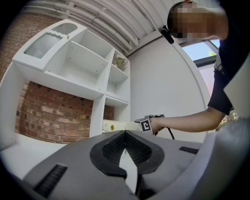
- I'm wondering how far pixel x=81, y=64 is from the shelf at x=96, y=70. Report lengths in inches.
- ~7 inches
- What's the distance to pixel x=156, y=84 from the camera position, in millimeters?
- ~824 millimeters
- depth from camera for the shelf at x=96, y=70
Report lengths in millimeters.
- ~613 millimeters
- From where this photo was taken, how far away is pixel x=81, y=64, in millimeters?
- ~503 millimeters
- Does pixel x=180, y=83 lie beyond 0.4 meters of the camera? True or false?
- true
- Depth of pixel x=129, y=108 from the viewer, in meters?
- ~0.62 meters
